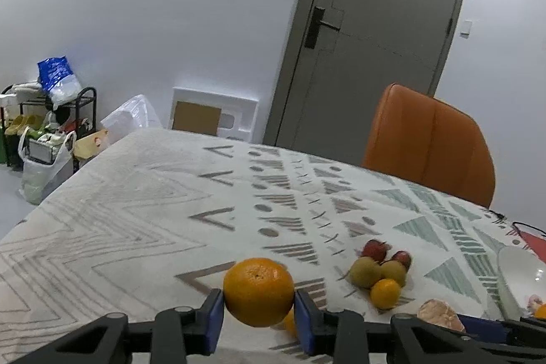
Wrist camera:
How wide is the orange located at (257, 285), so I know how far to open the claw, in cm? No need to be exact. Close to 3 cm.
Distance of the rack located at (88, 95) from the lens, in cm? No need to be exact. Approximately 148 cm.
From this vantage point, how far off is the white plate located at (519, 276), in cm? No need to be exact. Close to 31 cm.
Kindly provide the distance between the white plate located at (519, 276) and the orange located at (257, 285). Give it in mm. Approximately 390 mm.
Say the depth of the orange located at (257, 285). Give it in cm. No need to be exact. Roughly 14 cm from the viewpoint.
